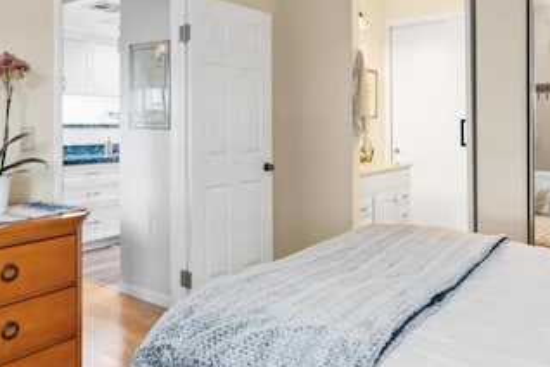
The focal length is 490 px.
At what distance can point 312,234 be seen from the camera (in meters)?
3.94

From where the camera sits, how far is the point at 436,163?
5.11 meters

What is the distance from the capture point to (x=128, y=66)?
3616mm

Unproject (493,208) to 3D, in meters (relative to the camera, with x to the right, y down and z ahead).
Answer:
(1.37, 0.15, 3.08)

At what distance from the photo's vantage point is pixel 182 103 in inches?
124

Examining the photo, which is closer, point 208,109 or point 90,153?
point 208,109

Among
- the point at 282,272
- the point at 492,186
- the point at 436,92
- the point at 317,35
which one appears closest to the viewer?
the point at 282,272

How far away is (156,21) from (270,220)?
1.68 m

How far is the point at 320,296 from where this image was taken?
4.96ft

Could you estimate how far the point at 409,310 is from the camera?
1.43 m

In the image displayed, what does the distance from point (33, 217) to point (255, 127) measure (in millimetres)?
1872

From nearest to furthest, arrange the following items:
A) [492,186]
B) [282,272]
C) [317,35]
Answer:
[282,272] < [492,186] < [317,35]

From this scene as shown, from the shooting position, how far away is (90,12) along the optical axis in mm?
5207

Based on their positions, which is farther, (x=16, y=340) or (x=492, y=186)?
(x=492, y=186)

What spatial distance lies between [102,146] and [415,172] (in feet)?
12.0

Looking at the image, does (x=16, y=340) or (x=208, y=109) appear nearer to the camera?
(x=16, y=340)

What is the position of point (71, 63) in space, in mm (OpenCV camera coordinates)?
(-2292, -1375, 5517)

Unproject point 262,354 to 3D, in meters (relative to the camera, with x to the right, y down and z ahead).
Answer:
(-0.03, 0.40, 1.25)

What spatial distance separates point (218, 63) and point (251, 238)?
1277mm

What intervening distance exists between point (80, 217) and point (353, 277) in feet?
3.74

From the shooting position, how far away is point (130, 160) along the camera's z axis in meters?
3.70

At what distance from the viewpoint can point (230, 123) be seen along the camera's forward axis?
11.2 feet

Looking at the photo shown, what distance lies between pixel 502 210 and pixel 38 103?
269cm
